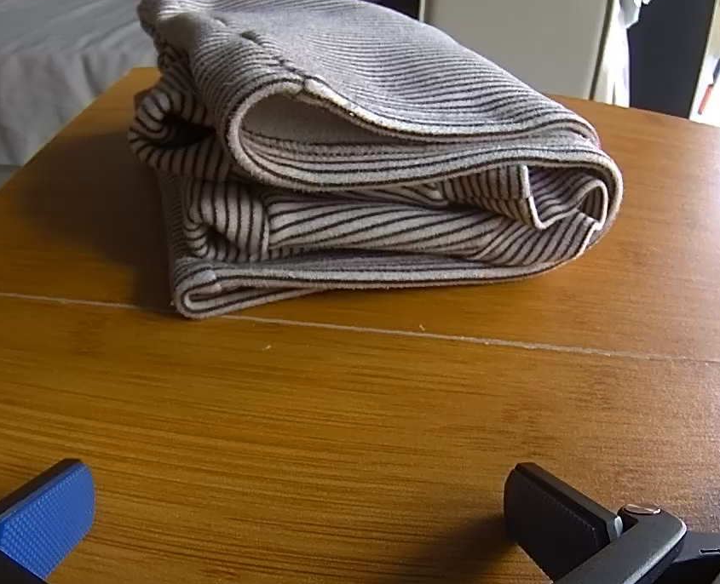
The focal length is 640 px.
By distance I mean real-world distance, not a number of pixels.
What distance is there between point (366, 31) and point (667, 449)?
0.200m

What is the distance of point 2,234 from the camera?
0.237 metres

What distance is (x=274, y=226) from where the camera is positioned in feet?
0.649

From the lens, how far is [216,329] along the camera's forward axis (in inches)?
7.86

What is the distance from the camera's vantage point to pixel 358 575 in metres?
0.136

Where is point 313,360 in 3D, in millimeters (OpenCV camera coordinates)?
(-14, 21, 191)

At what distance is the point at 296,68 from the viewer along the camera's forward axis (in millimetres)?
175

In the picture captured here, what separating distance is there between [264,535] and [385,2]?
799mm

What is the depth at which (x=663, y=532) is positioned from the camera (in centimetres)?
8.8

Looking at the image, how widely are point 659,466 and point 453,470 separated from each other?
6.3 cm

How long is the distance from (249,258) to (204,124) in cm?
4.5

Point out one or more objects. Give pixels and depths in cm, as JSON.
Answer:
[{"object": "beige-and-brown striped knit garment", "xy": [365, 156], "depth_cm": 19.5}, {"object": "wooden table", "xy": [296, 420], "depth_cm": 17.2}]

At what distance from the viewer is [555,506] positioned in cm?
11.1

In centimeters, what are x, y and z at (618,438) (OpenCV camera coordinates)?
(7.7, 4.2, 17.4)

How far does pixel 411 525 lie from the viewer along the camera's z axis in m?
0.148

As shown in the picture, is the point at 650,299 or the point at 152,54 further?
the point at 152,54

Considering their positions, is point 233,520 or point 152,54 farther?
point 152,54

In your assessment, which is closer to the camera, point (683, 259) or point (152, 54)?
point (683, 259)
